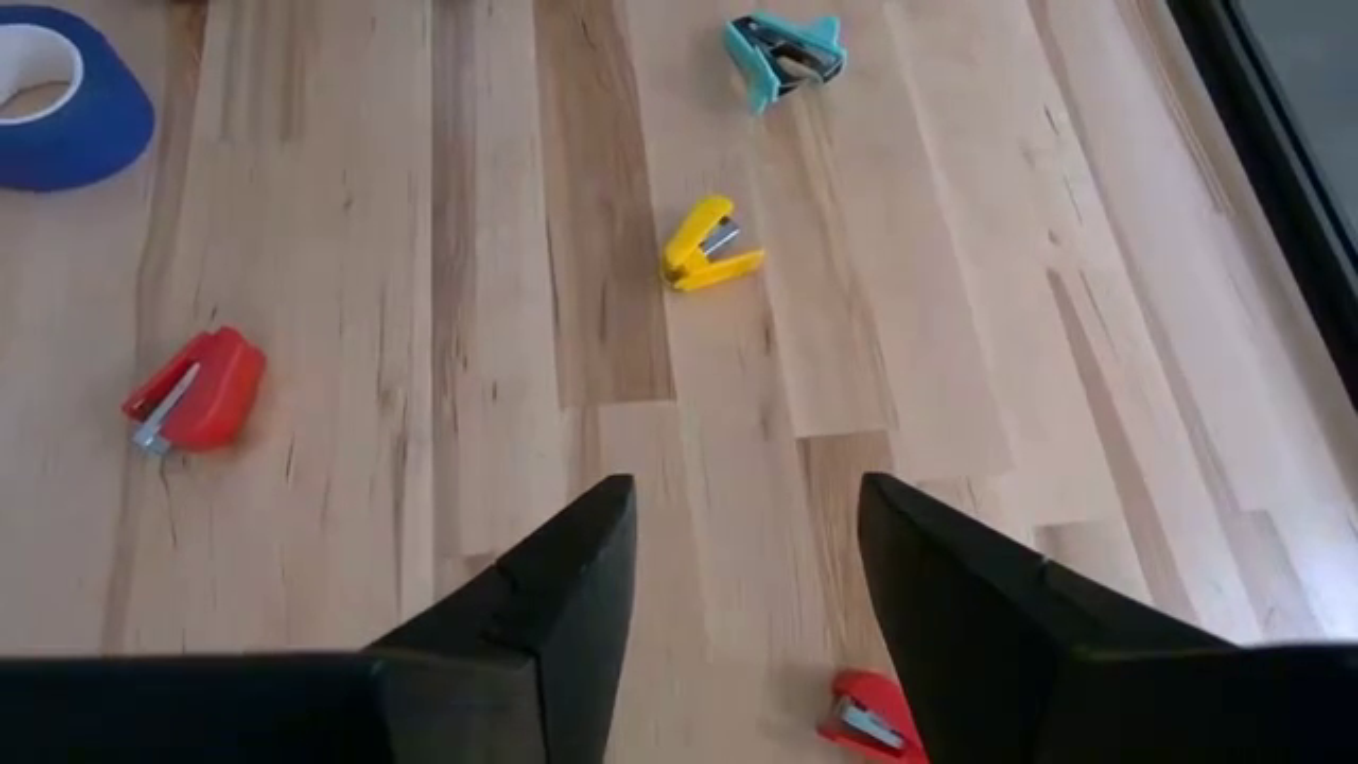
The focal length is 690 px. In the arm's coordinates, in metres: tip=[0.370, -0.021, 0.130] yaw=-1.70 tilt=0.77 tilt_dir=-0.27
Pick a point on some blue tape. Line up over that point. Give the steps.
Blue tape: pixel (77, 141)
Going straight down, the gripper lands at: (667, 596)
Offset right in the image ≈ -0.212 m
Offset up in the image ≈ 0.145 m
Image right, in the arm's axes = (cos(yaw), sin(yaw)) = (cos(-1.70), sin(-1.70)) = (-0.129, -0.992)
Image up, in the arm's axes = (-sin(yaw), cos(yaw)) = (0.992, -0.129)
Move = offset right × image right + offset up × image up = -0.212 × (-0.129, -0.992) + 0.145 × (0.992, -0.129) = (0.171, 0.192) m
New position = tip + move = (0.370, -0.021) + (0.171, 0.192) = (0.541, 0.171) m
Length of the move = √(0.171² + 0.192²) = 0.257 m
Lined up to begin with (within 0.02 m)? 0.257 ≥ 0.02, so no
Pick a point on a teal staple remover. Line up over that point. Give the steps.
Teal staple remover: pixel (786, 54)
Going straight down, the gripper lands at: (667, 596)
Offset right in the image ≈ 0.050 m
Offset up in the image ≈ 0.239 m
Image right, in the arm's axes = (cos(yaw), sin(yaw)) = (cos(-1.70), sin(-1.70)) = (-0.129, -0.992)
Image up, in the arm's axes = (-sin(yaw), cos(yaw)) = (0.992, -0.129)
Move = offset right × image right + offset up × image up = 0.050 × (-0.129, -0.992) + 0.239 × (0.992, -0.129) = (0.231, -0.080) m
New position = tip + move = (0.370, -0.021) + (0.231, -0.080) = (0.601, -0.101) m
Length of the move = √(0.231² + (-0.080)²) = 0.244 m
Lined up to begin with (within 0.02 m)? 0.244 ≥ 0.02, so no
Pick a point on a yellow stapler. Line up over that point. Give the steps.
Yellow stapler: pixel (709, 230)
Going straight down, the gripper lands at: (667, 596)
Offset right in the image ≈ 0.012 m
Offset up in the image ≈ 0.138 m
Image right, in the arm's axes = (cos(yaw), sin(yaw)) = (cos(-1.70), sin(-1.70)) = (-0.129, -0.992)
Image up, in the arm's axes = (-sin(yaw), cos(yaw)) = (0.992, -0.129)
Move = offset right × image right + offset up × image up = 0.012 × (-0.129, -0.992) + 0.138 × (0.992, -0.129) = (0.135, -0.030) m
New position = tip + move = (0.370, -0.021) + (0.135, -0.030) = (0.505, -0.051) m
Length of the move = √(0.135² + (-0.030)²) = 0.138 m
Lined up to begin with (within 0.02 m)? 0.138 ≥ 0.02, so no
